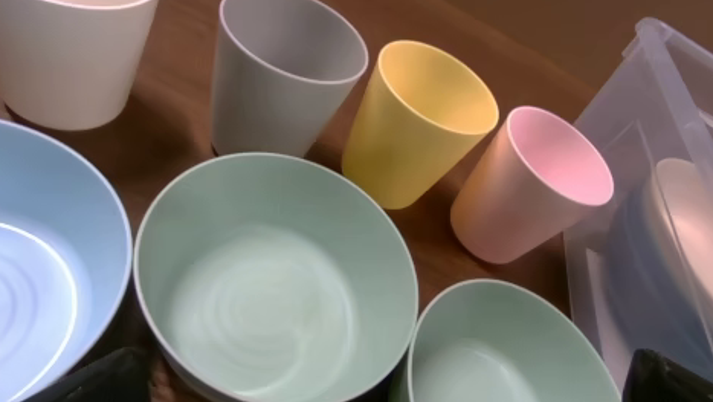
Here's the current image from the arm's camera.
* **range the surface at (72, 256) to the surface at (329, 378):** 122 mm
* **closer: the surface at (72, 256) or the surface at (296, 214):** The surface at (72, 256)
* **the surface at (231, 60) depth:** 233 mm
* **distance from camera to the surface at (110, 389):** 86 mm
* **the surface at (46, 282) camera depth:** 208 mm
* **proximity winner the surface at (504, 239) vs the surface at (329, 378):** The surface at (329, 378)
